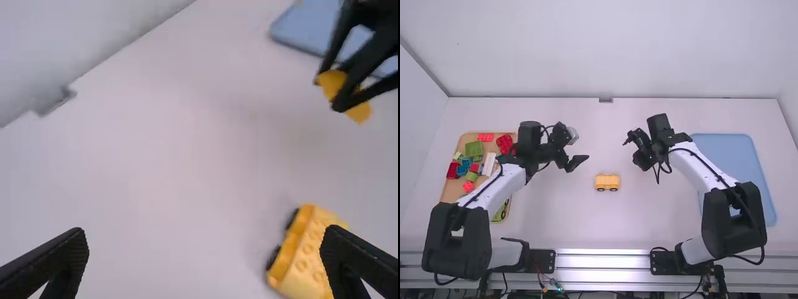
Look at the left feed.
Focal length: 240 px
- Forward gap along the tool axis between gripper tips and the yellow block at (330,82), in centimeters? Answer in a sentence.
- The along-axis distance from the fingertips to the yellow block at (330,82) works out to 15.4 centimeters.
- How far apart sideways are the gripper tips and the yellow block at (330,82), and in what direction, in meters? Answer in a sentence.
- The sideways correction needed to align the end effector with the yellow block at (330,82) is 0.114 meters right.
